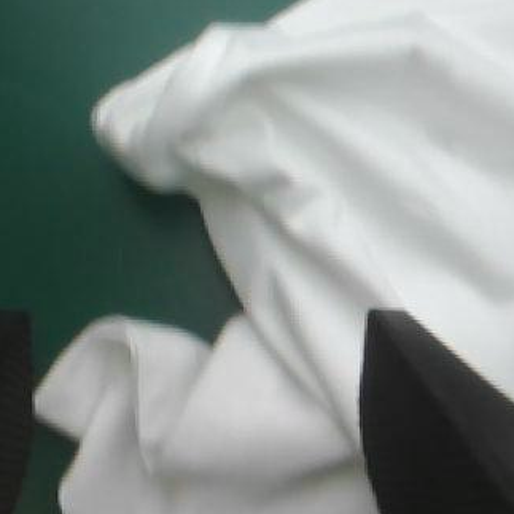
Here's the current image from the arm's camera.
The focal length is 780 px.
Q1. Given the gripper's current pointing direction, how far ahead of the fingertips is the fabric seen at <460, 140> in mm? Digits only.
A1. 159

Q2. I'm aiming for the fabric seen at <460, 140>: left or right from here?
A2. right

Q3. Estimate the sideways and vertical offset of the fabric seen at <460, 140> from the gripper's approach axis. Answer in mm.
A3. right 93, down 20

